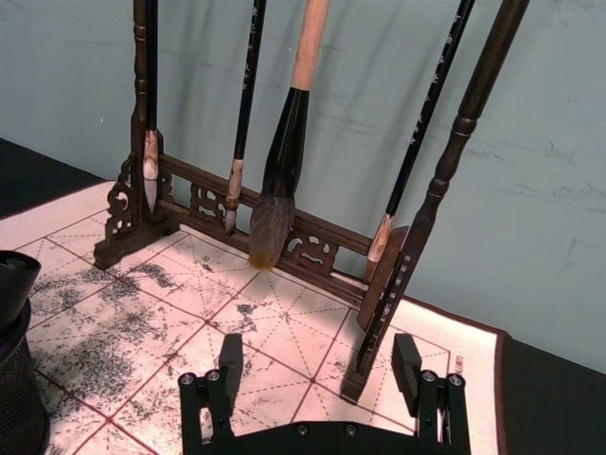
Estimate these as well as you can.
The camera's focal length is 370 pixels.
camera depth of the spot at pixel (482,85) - 8.0 inches
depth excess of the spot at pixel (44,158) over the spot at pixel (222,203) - 7.1 inches
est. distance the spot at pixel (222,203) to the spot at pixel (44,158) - 13.4 inches
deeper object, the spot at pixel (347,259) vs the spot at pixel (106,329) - The spot at pixel (347,259)
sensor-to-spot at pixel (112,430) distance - 8.9 inches
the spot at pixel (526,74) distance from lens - 11.7 inches
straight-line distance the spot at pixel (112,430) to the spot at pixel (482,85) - 11.6 inches
